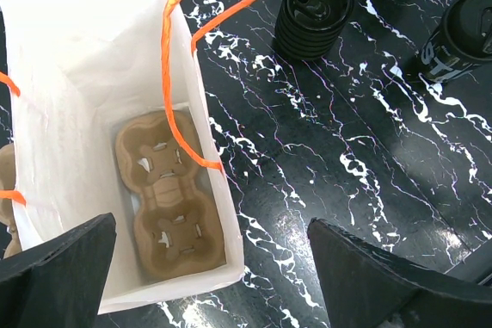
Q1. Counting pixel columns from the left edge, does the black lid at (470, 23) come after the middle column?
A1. yes

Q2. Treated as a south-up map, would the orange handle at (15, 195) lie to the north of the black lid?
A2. yes

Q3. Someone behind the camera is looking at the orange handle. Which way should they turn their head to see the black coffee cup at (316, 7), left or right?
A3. right

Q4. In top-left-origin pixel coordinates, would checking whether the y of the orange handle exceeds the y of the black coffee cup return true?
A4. yes

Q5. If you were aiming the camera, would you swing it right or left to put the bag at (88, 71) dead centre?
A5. left

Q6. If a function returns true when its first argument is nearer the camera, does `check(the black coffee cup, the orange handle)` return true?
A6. no

